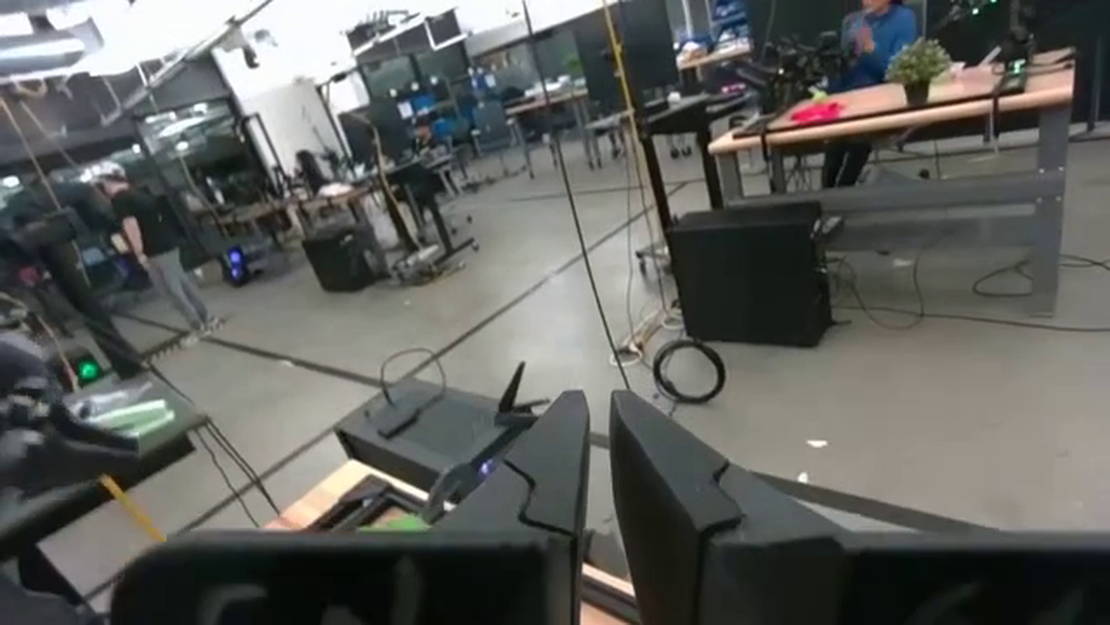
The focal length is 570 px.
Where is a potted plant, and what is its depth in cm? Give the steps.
Pixel: (923, 61)
Opposite edges: (901, 51), (930, 80)
Apparent size = sqrt((930 - 901)**2 + (80 - 51)**2) = 41 px
Real size ~ 15.1 cm
Distance = focal length * real size / apparent size = 570 * 15.1 / 41 = 209.9 cm
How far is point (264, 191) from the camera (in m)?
5.423
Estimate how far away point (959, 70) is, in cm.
227.9
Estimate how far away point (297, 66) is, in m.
5.171
